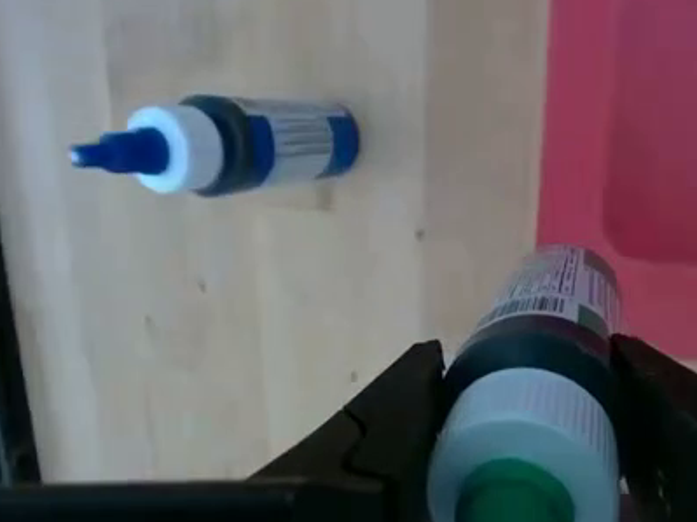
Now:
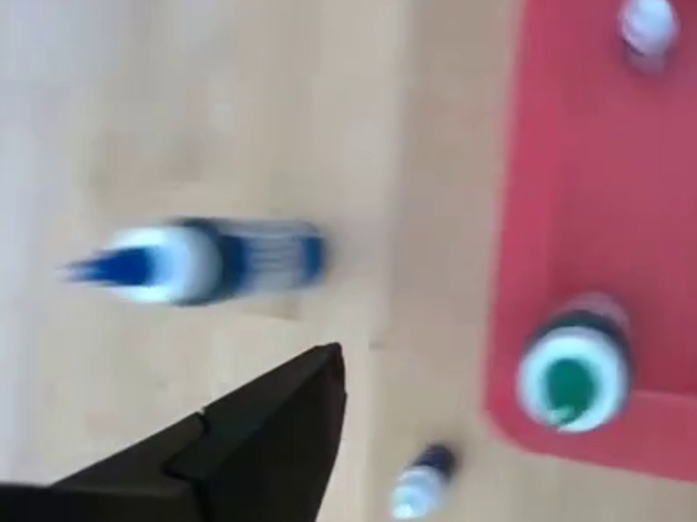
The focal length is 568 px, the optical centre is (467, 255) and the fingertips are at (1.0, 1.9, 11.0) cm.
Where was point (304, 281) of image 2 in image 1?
[337, 169]
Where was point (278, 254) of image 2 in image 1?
[300, 136]
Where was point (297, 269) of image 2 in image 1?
[328, 155]
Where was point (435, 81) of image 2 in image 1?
out of view
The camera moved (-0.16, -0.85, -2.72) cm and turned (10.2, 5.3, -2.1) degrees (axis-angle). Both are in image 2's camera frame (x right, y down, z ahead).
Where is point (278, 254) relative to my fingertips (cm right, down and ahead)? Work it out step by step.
In image 1: (300, 136)
Lens distortion: small
With the camera's turn undone = (300, 136) rotated by (-10.2, -5.3, 2.1) degrees = (248, 230)
Shift in x = 248 - 278 = -30 px
Pixels from centre = 248 - 467 = -219 px
Depth = (focal length · move right - pixels from centre · move ahead) / shift = (568 · (-0.16) - (-219) · (-2.72)) / (-30) = (-90.88 - 595.68) / (-30) = -686.56 / (-30) = 22.9 cm
Right of the camera = (x - centre x) · depth / focal length = (278 - 467) · 22.9 / 568 = -7.6 cm
Down from the camera = (y - centre y) · depth / focal length = (254 - 255) · 22.9 / 568 = 0.0 cm
Offset = (right, down, depth) - fingertips = (-7.6, 0.0, 22.9) - (1.0, 1.9, 11.0) = (-8.6, -1.9, 11.9) cm
Between the fingers? no
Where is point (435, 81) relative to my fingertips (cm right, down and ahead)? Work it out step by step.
In image 1: out of view, so can't triangulate
Depth ≈ 26.1 cm
Right of the camera = (x - centre x) · depth / focal length = (435 - 467) · 26.1 / 568 = -1.5 cm
Down from the camera = (y - centre y) · depth / focal length = (81 - 255) · 26.1 / 568 = -8.0 cm
Offset = (right, down, depth) - fingertips = (-1.5, -8.0, 26.1) - (1.0, 1.9, 11.0) = (-2.5, -9.9, 15.1) cm
Between the fingers? no
